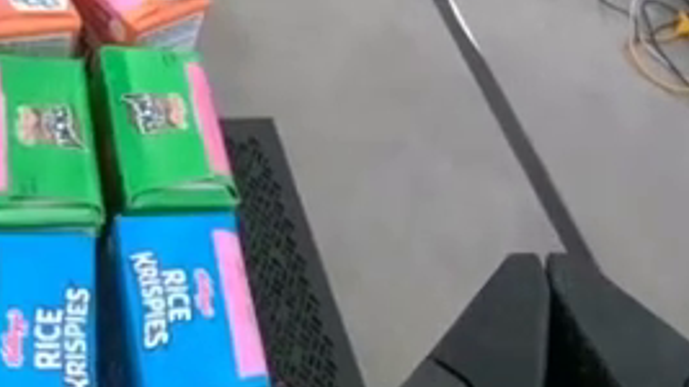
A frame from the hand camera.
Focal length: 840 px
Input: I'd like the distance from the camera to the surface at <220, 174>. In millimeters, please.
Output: 318 mm.
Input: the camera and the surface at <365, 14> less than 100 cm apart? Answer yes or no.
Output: no
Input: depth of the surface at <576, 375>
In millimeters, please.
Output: Its depth is about 80 mm.
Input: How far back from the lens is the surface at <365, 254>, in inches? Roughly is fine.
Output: 72 in or so.
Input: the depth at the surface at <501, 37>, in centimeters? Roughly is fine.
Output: It's roughly 252 cm from the lens.
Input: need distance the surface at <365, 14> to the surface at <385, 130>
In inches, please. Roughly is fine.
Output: 17 in
